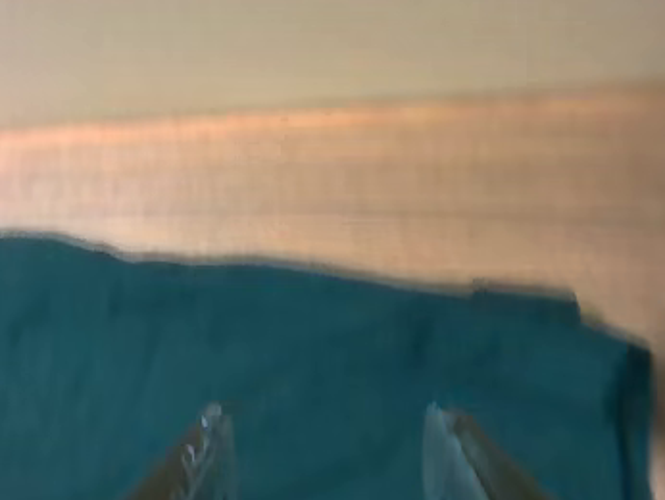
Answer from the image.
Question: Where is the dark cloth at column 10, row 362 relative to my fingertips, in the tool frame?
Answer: 20.5 cm to the left, 17.3 cm down and 23.1 cm forward

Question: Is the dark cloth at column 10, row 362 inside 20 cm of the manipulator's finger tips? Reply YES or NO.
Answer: NO

